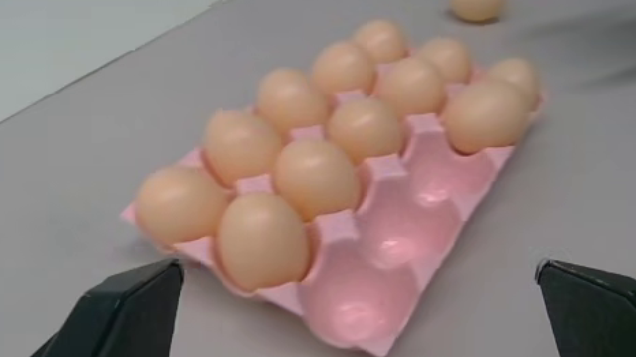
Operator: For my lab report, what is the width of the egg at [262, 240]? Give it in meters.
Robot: 0.037m
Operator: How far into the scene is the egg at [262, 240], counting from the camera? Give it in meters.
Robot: 0.211m
